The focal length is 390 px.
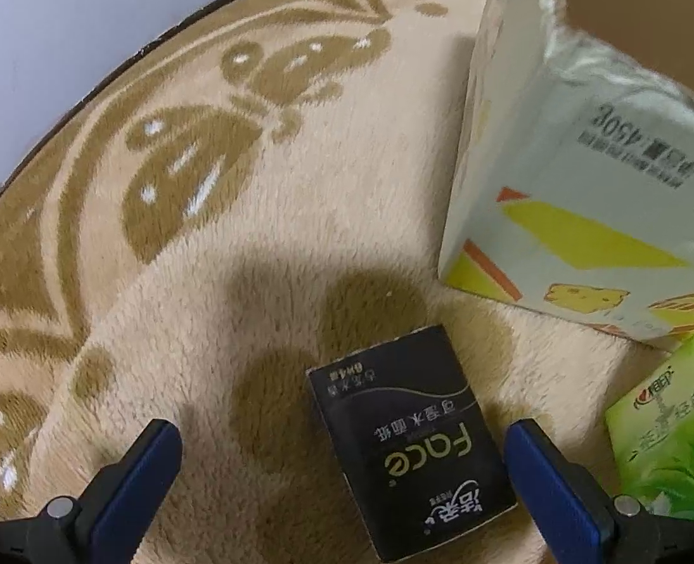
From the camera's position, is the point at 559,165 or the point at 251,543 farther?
the point at 251,543

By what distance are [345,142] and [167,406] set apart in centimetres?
13.6

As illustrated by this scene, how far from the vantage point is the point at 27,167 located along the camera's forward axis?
201mm

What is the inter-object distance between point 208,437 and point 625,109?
145 millimetres

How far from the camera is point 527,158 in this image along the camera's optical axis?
0.069 m

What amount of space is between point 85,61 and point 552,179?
1.093 metres

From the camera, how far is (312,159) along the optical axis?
17.1 centimetres

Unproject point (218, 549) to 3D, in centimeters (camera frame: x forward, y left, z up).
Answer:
(10.5, 4.4, -9.0)

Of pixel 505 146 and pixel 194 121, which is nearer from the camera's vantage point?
pixel 505 146

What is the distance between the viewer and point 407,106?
0.185 m

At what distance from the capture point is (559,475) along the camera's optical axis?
7.4 centimetres

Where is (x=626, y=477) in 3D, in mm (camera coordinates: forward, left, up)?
(93, -94, -63)

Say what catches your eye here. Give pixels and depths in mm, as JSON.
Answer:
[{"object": "beige butterfly blanket", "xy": [196, 290], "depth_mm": 147}, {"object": "black tissue pack", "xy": [409, 442], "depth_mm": 105}]

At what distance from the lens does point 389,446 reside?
0.105 m

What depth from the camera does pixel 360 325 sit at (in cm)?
14.1

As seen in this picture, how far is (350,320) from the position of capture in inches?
5.58

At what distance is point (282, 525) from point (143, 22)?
3.802ft
